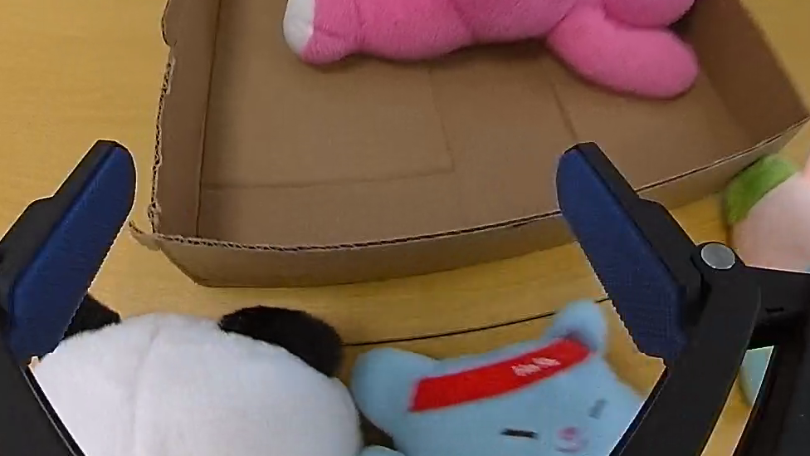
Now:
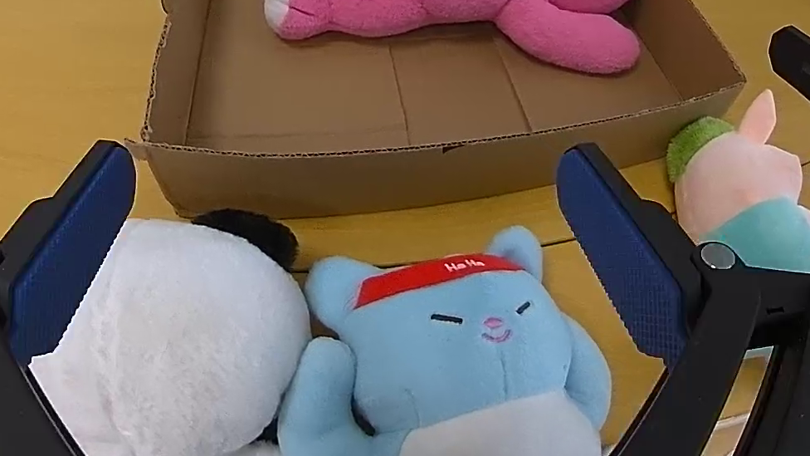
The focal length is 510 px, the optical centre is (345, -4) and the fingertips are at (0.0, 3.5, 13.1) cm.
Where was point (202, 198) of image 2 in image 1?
[224, 277]
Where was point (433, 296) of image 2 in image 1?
[502, 406]
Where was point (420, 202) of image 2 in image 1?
[470, 263]
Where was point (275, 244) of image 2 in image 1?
[317, 348]
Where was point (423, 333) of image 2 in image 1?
[492, 449]
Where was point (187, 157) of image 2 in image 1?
[208, 251]
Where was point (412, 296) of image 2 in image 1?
[478, 406]
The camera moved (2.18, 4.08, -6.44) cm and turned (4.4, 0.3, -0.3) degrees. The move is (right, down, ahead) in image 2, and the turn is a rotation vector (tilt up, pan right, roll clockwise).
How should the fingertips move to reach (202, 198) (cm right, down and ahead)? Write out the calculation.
Match in image 1: (224, 277)
Lens distortion: too large to triangulate
Depth ~ 28.7 cm
Right of the camera ~ -8.8 cm
Down from the camera ~ 12.5 cm
From the fingertips = (right, down, depth) - fingertips = (-8.8, 12.5, 28.7) - (0.0, 3.5, 13.1) = (-8.8, 9.0, 15.6) cm
Between the fingers? no
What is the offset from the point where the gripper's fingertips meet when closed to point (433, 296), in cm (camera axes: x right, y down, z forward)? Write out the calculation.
Match in image 1: (502, 406)
Lens distortion: too large to triangulate
Depth ~ 20.0 cm
Right of the camera ~ 4.0 cm
Down from the camera ~ 13.6 cm
From the fingertips = (right, down, depth) - fingertips = (4.0, 13.6, 20.0) - (0.0, 3.5, 13.1) = (4.0, 10.1, 6.9) cm
Between the fingers? no
